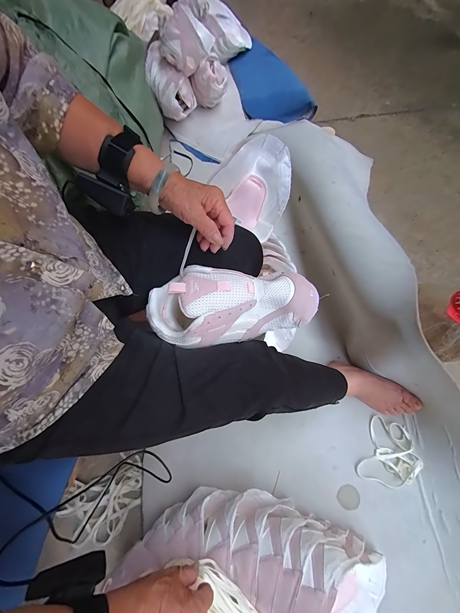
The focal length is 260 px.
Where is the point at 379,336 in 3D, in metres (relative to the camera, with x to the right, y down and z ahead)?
(0.319, 0.063, 0.549)

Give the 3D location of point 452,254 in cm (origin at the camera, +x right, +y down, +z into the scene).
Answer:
(72.4, -16.9, 83.7)

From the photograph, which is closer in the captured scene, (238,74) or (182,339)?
(182,339)

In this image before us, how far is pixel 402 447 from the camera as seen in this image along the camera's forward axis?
0.607m

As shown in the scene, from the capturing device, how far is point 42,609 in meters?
0.236

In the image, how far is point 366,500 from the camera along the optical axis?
1.878 feet

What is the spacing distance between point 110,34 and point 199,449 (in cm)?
97.9

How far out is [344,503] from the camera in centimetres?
57.3

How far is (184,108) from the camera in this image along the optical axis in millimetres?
980

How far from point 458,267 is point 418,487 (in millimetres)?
671

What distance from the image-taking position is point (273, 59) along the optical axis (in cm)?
117.0

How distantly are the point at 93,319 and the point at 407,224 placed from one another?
102.1 centimetres

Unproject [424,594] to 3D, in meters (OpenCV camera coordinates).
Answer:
(0.386, 0.572, 0.511)

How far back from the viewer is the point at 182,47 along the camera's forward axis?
84.5 cm

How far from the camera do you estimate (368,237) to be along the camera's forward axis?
0.643 m

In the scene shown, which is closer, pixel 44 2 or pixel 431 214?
pixel 44 2

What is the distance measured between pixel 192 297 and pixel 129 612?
349 millimetres

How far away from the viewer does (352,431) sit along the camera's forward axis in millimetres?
627

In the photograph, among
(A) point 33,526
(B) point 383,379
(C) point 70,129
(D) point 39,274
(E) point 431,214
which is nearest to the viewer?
(D) point 39,274

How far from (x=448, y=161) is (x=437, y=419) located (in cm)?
101.3

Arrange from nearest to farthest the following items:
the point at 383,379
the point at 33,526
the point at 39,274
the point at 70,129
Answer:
the point at 39,274
the point at 70,129
the point at 33,526
the point at 383,379

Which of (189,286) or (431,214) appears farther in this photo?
(431,214)

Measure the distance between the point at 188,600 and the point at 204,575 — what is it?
3.72 inches
